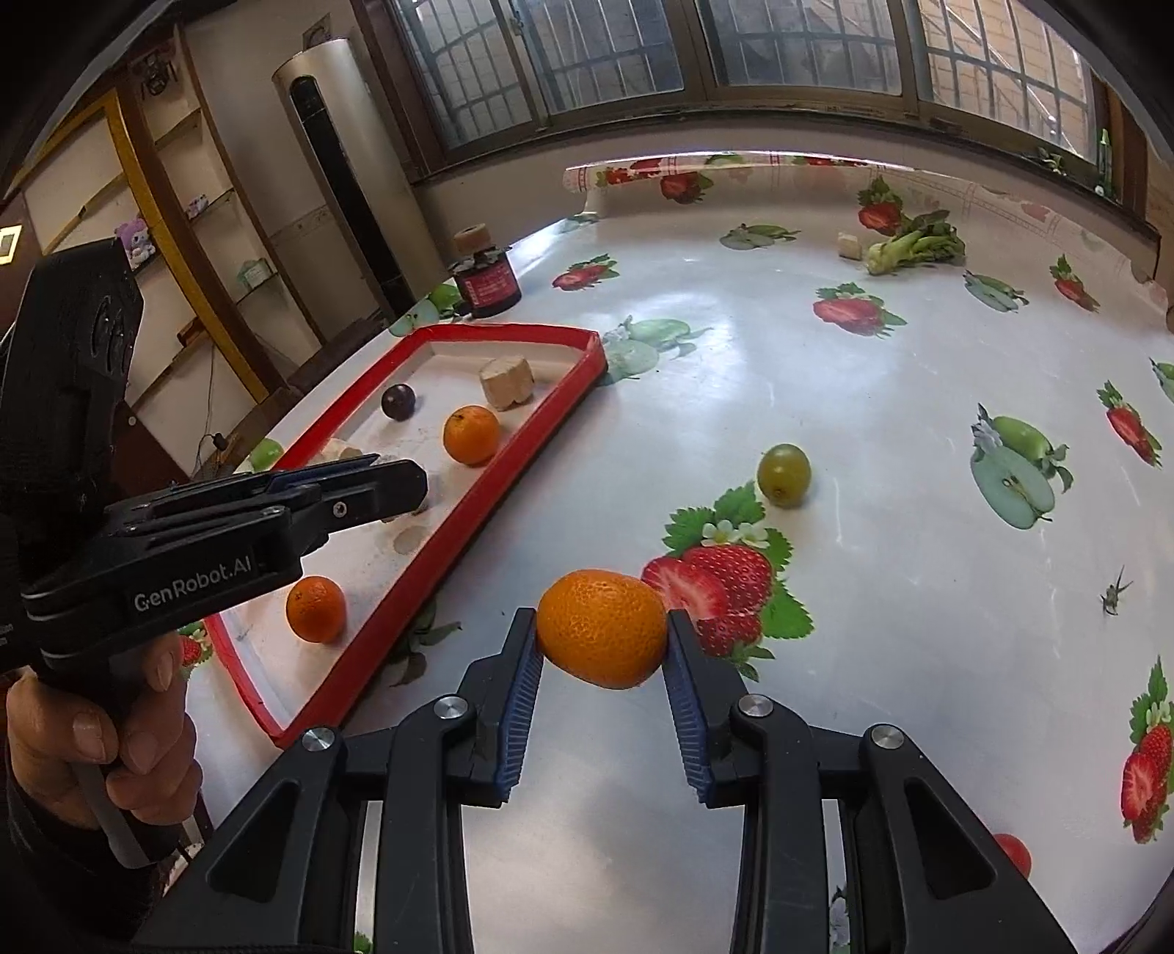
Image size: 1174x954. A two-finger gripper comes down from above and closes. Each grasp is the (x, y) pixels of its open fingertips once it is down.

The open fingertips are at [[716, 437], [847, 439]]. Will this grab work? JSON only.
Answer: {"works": false, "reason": "misses"}

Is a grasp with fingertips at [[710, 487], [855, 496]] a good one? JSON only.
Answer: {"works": true}

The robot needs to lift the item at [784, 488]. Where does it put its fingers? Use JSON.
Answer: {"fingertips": [[734, 479], [831, 491]]}

